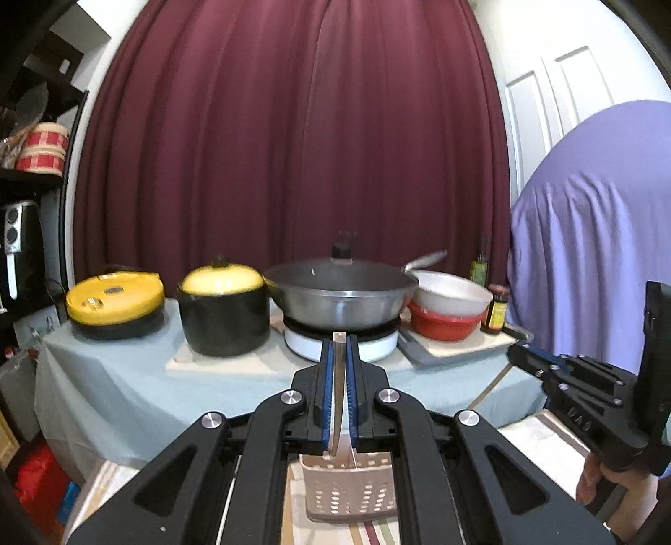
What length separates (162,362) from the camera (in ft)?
1.387

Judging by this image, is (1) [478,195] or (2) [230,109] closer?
(2) [230,109]

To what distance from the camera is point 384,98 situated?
778 millimetres

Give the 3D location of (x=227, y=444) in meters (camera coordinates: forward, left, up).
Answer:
(0.061, 0.034, -0.049)

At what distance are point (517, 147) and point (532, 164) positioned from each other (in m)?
0.126

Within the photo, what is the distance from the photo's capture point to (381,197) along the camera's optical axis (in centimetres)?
87.1

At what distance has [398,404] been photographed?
0.244 feet

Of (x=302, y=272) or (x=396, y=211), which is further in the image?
(x=396, y=211)

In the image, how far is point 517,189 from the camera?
85.0cm

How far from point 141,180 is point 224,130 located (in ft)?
1.193

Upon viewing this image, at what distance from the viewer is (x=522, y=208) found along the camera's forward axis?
0.752 metres

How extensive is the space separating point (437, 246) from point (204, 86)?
1112 mm

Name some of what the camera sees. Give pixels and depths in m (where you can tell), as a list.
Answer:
- beige perforated utensil holder (350, 491): 0.227 m
- pale wooden utensil (339, 377)
- wok (342, 298): 0.415 m
- black pot (224, 310): 0.464 m
- yellow-lidded cooker (115, 302)
- cloth-covered table (126, 377): 0.341 m

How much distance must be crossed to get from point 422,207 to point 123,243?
44.98 inches

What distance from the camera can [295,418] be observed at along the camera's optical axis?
7.4cm

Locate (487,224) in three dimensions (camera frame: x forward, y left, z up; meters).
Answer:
(0.786, -0.523, 0.203)

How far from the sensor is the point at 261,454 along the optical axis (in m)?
0.054
